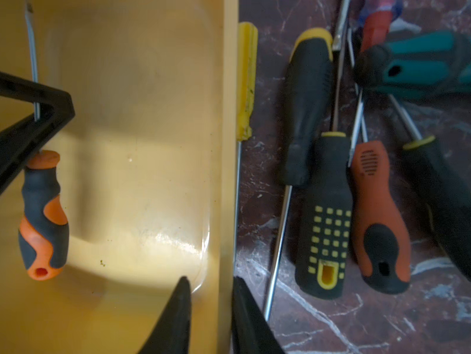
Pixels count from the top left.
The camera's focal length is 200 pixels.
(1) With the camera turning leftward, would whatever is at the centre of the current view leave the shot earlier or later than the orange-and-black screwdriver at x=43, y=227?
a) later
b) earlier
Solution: b
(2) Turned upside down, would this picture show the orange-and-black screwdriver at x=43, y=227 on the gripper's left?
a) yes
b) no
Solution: b
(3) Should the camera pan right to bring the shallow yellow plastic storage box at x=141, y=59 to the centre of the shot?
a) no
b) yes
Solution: a
